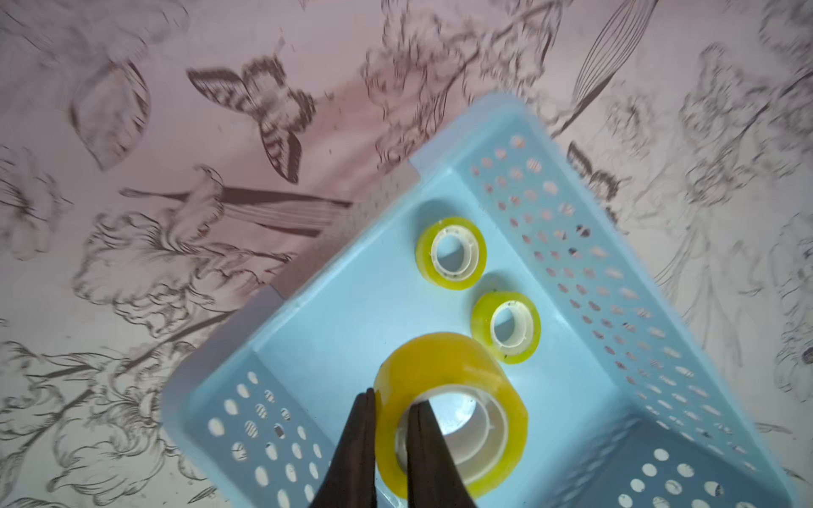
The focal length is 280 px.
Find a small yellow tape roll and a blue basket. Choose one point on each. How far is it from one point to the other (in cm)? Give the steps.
Small yellow tape roll: pixel (458, 228), depth ≈ 20.4 cm
Blue basket: pixel (642, 434), depth ≈ 23.6 cm
Difference in the image plane ≈ 22.5 cm
Depth difference = 23.6 - 20.4 = 3.2 cm
Distance = √(difference in the image plane² + depth difference²) = √(22.5² + 3.2²) = 22.7 cm
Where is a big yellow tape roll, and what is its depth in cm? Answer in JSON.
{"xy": [441, 364], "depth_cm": 8.7}
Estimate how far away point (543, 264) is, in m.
0.214
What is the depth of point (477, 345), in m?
0.097
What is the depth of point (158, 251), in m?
0.187
